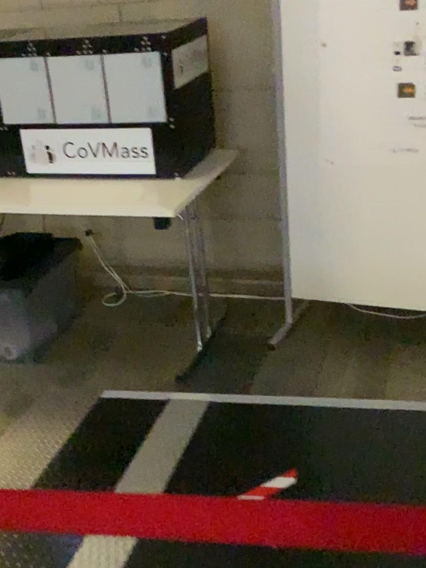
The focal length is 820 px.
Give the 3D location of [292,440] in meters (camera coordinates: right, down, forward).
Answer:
(0.24, 0.48, 2.50)

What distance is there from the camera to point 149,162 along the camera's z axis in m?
3.00

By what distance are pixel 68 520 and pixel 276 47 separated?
8.71ft

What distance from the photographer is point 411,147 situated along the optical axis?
291 centimetres

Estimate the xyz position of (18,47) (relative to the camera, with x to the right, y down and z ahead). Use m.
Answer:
(-0.72, -0.88, 2.98)

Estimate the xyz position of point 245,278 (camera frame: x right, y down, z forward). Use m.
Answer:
(0.15, -0.03, 3.80)

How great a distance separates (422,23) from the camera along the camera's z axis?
8.93 feet

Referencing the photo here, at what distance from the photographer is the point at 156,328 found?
3475mm

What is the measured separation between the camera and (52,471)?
2.53 m

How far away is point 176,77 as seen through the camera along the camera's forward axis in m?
3.06

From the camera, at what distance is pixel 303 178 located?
3.12 metres

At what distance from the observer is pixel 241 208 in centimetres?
393

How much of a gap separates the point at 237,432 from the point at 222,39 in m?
1.85

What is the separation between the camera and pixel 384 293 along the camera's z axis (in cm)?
317

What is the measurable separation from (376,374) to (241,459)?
754 mm
